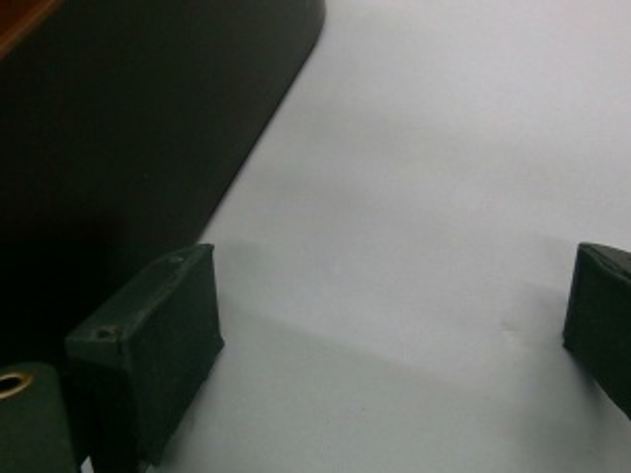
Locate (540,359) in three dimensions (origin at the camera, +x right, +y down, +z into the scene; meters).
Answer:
(0.067, 0.037, 0.129)

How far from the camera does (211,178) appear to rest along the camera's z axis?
16.0cm

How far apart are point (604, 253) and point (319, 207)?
3.83 inches

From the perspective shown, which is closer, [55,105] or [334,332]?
[55,105]

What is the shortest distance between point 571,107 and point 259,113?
0.407ft

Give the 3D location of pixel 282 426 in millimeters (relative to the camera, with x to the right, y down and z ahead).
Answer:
(-9, 54, 130)

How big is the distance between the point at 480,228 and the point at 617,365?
0.075 meters

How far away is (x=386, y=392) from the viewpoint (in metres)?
0.131

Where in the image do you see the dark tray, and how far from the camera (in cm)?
(71, 126), 10.7 cm

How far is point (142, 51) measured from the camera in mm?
119

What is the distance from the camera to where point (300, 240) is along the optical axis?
159 mm

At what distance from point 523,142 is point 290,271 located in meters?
0.101

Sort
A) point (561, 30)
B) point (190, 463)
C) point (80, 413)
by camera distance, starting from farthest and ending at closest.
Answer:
point (561, 30) > point (190, 463) > point (80, 413)

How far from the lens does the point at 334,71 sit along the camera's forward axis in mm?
198

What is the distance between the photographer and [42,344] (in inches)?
3.73

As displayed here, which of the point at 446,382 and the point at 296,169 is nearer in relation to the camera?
the point at 446,382

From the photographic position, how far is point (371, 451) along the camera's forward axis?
0.124 meters

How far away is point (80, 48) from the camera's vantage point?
0.104m
